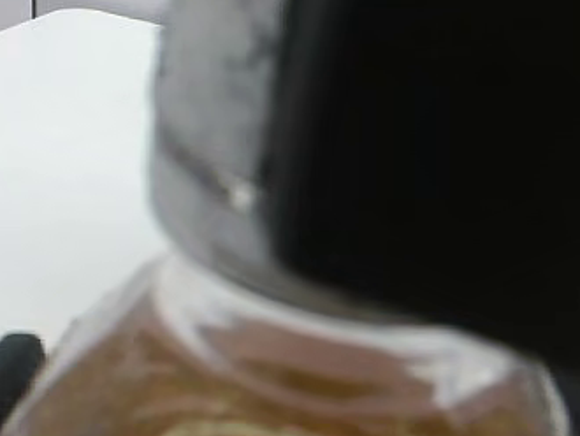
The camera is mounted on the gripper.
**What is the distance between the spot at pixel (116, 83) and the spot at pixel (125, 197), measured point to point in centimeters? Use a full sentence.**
A string stretched from the spot at pixel (116, 83) to the spot at pixel (125, 197) would measure 15.3 cm.

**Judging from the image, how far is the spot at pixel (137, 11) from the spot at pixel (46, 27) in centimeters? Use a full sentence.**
Measured point to point, the spot at pixel (137, 11) and the spot at pixel (46, 27) are 10.0 cm apart.

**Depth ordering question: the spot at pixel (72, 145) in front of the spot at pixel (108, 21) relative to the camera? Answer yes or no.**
Yes

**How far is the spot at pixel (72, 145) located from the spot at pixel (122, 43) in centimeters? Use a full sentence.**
As the crow flies, the spot at pixel (72, 145) to the spot at pixel (122, 43) is 17.7 cm.

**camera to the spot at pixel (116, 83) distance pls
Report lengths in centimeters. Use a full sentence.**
The spot at pixel (116, 83) lies at roughly 55.9 cm from the camera.

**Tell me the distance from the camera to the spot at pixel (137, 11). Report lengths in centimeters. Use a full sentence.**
In camera coordinates, the spot at pixel (137, 11) has a depth of 71.6 cm.

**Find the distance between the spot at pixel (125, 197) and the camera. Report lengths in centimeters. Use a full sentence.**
Along the camera's viewing axis, the spot at pixel (125, 197) is 43.1 cm out.

